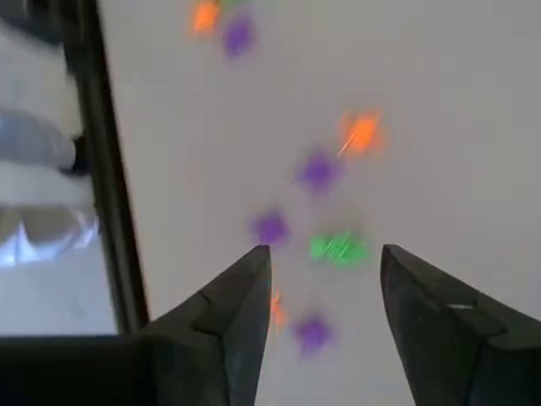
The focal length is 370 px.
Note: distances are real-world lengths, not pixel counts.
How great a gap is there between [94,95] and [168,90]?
0.197 feet

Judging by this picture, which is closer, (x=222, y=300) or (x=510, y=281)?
(x=222, y=300)

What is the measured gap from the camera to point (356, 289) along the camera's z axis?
0.21m

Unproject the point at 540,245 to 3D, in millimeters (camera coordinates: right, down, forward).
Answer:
(145, 23, 187)

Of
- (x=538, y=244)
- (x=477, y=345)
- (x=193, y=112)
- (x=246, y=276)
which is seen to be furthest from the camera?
(x=193, y=112)

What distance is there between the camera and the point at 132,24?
0.26 metres

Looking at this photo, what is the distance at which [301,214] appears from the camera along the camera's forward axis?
22.3 centimetres

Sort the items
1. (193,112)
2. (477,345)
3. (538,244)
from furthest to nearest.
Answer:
(193,112) > (538,244) > (477,345)

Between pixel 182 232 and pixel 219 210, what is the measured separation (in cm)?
3.1

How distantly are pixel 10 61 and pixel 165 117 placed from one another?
106.1 cm

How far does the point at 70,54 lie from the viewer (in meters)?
0.27

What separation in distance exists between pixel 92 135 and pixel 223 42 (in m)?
0.12

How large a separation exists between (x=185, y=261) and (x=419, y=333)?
0.19m

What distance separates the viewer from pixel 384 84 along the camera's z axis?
21.2 centimetres

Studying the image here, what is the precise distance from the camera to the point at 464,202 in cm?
19.9

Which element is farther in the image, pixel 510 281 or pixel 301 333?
pixel 301 333

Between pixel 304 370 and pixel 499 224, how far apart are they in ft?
0.46

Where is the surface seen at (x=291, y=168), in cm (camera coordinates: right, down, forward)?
(1.3, -2.1, 22.9)

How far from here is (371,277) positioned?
214 mm

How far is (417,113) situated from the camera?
0.21 metres

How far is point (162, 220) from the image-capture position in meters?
0.26

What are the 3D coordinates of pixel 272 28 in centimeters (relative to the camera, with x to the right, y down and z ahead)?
(0.1, -11.0, 23.3)

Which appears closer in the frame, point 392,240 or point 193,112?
point 392,240
